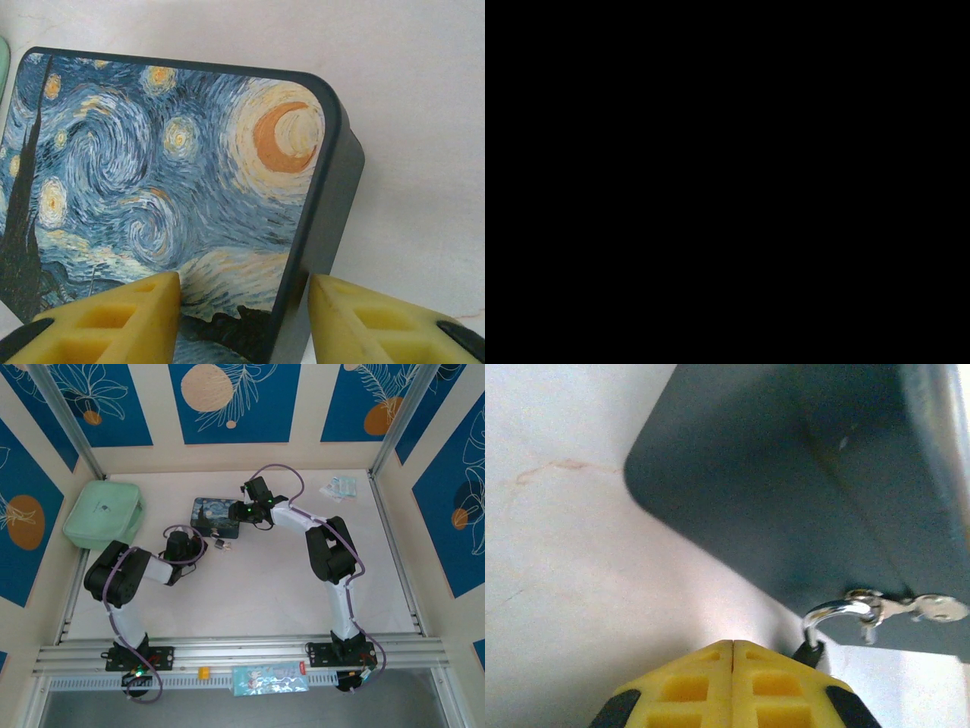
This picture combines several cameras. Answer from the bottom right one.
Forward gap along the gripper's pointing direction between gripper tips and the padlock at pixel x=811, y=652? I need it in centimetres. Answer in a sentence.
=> In the pointing direction, the distance still to close between the jaws and the padlock at pixel x=811, y=652 is 2.1 centimetres.
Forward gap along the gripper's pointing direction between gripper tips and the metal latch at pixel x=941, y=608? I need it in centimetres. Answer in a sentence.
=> In the pointing direction, the distance still to close between the jaws and the metal latch at pixel x=941, y=608 is 1.3 centimetres.
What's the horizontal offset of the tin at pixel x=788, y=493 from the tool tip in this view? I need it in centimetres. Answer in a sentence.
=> In the left-right direction, the tin at pixel x=788, y=493 is displaced from the claw by 1.2 centimetres right.
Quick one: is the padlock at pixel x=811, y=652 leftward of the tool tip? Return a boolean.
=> false
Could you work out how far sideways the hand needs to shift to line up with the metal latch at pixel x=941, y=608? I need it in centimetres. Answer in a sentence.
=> The left/right gap between the gripper fingers and the metal latch at pixel x=941, y=608 measures 7.1 centimetres right.
